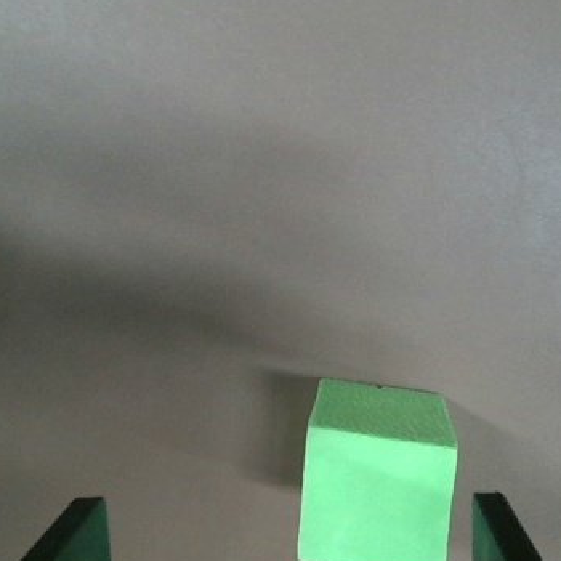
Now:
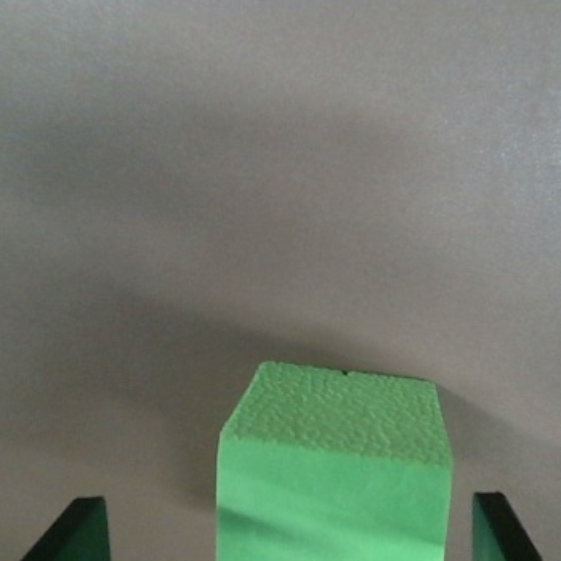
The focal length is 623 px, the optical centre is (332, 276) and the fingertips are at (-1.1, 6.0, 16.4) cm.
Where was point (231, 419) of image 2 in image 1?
[312, 416]
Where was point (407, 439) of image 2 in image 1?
[428, 431]
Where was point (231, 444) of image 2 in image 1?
[315, 432]
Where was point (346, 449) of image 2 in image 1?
[390, 436]
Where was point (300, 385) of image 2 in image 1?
[351, 395]
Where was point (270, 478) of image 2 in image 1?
[341, 453]
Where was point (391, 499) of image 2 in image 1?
[418, 467]
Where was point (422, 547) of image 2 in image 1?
[437, 500]
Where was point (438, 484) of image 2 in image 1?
[448, 459]
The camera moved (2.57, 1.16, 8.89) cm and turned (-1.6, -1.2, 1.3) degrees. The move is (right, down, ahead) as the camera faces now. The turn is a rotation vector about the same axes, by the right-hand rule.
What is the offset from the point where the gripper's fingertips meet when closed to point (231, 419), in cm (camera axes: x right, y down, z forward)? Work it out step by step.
In image 1: (312, 416)
Lens distortion: small
With the camera's turn undone = (312, 416) rotated by (1.6, 1.2, -1.3) degrees = (328, 398)
Disparity in x = 328 − 231 = 97 px
Pixels from centre = 328 − 332 = -4 px
Depth = (focal length × move right − pixels from centre × move ahead) ÷ disparity = (623 × 2.57 − (-4) × 8.89) ÷ 97 = (1601.11 − (-35.56)) ÷ 97 = 1636.67 ÷ 97 = 16.9 cm
Right of the camera = (x − centre x) × depth ÷ focal length = (231 − 332) × 16.9 ÷ 623 = -2.7 cm
Down from the camera = (y − centre y) × depth ÷ focal length = (419 − 276) × 16.9 ÷ 623 = 3.9 cm
Offset = (right, down, depth) − fingertips = (-2.7, 3.9, 16.9) − (-1.1, 6.0, 16.4) = (-1.6, -2.1, 0.5) cm
Between the fingers? no
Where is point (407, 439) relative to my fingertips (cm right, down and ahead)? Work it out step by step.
In image 1: (428, 431)
Lens distortion: small
With the camera's turn undone = (428, 431) rotated by (1.6, 1.2, -1.3) degrees = (444, 411)
Disparity in x = 444 − 407 = 37 px
Pixels from centre = 444 − 332 = 112 px
Depth = (focal length × move right − pixels from centre × move ahead) ÷ disparity = (623 × 2.57 − 112 × 8.89) ÷ 37 = (1601.11 − 995.68) ÷ 37 = 605.43 ÷ 37 = 16.4 cm
Right of the camera = (x − centre x) × depth ÷ focal length = (407 − 332) × 16.4 ÷ 623 = 2.0 cm
Down from the camera = (y − centre y) × depth ÷ focal length = (439 − 276) × 16.4 ÷ 623 = 4.3 cm
Offset = (right, down, depth) − fingertips = (2.0, 4.3, 16.4) − (-1.1, 6.0, 16.4) = (3.1, -1.7, 0.0) cm
Between the fingers? maybe
